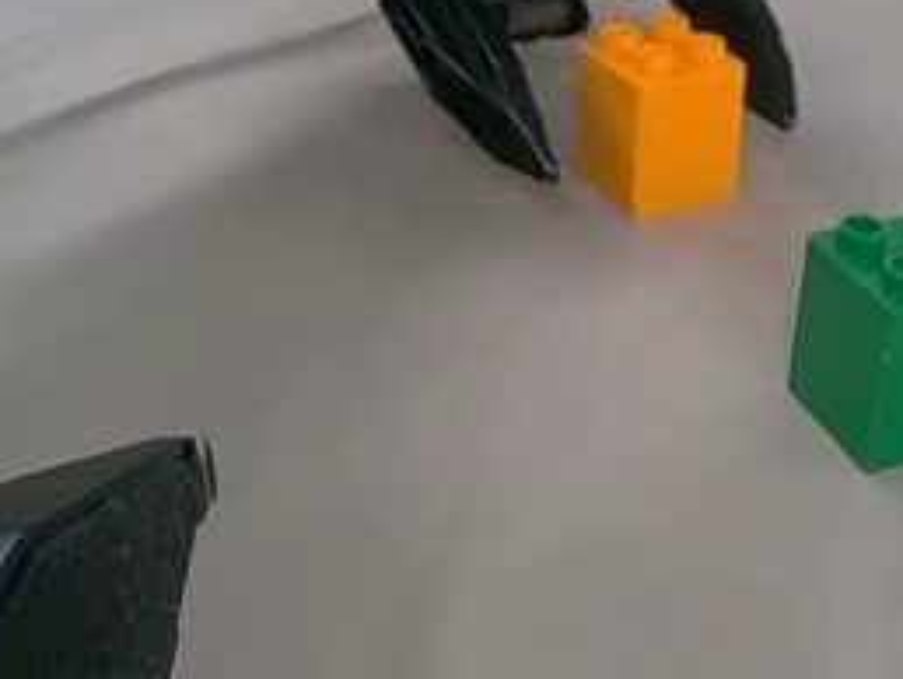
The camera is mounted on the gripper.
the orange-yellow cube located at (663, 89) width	4 cm.
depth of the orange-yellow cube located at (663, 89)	35 cm.
